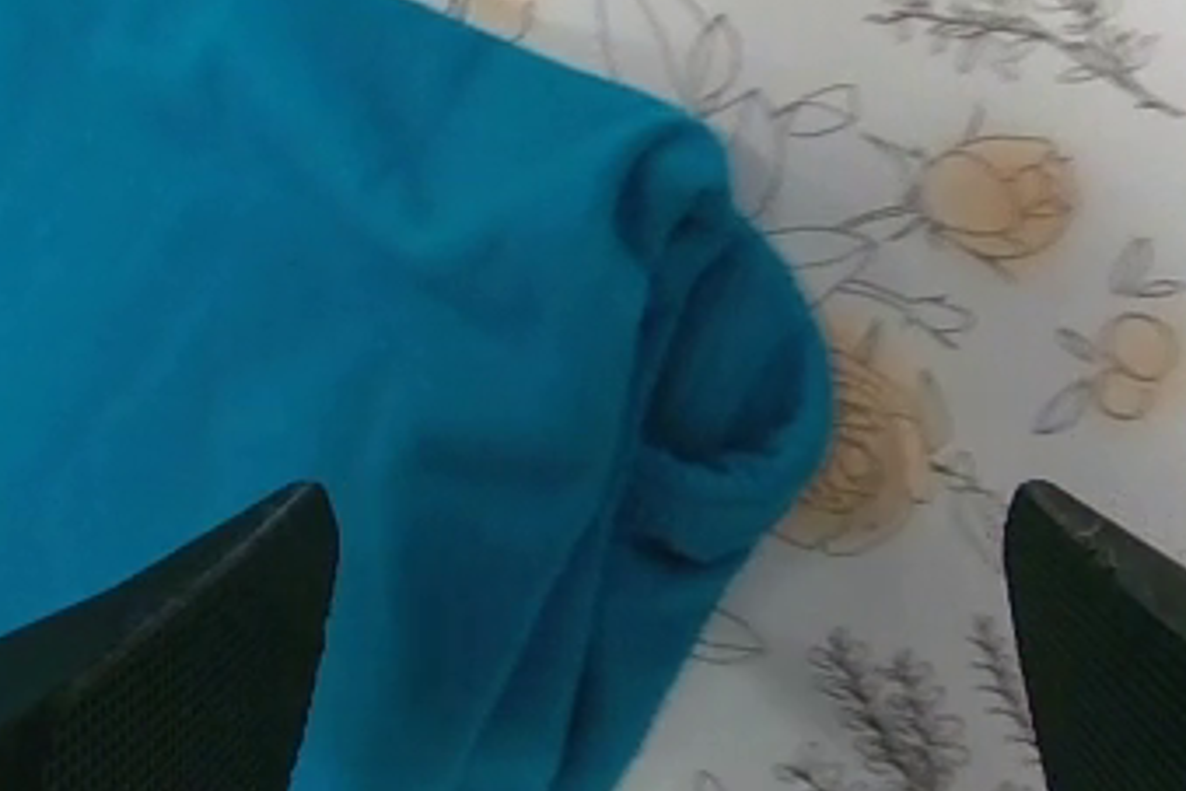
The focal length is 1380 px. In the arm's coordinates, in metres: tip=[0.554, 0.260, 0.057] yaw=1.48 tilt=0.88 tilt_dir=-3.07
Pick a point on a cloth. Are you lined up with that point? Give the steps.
Cloth: pixel (22, 218)
Going straight down, the gripper lands at: (707, 488)
Offset right in the image: about -0.095 m
Offset up in the image: about 0.036 m
Image right, in the arm's axes = (cos(yaw), sin(yaw)) = (cos(1.48), sin(1.48)) = (0.091, 0.996)
Image up, in the arm's axes = (-sin(yaw), cos(yaw)) = (-0.996, 0.091)
Move = offset right * image right + offset up * image up = -0.095 * (0.091, 0.996) + 0.036 * (-0.996, 0.091) = (-0.045, -0.091) m
Target = tip + move = (0.554, 0.260) + (-0.045, -0.091) = (0.509, 0.169) m
Distance to move = sqrt((-0.045)^2 + (-0.091)^2) = 0.102 m
Lined up (within 0.02 m)? 0.102 >= 0.02, so no
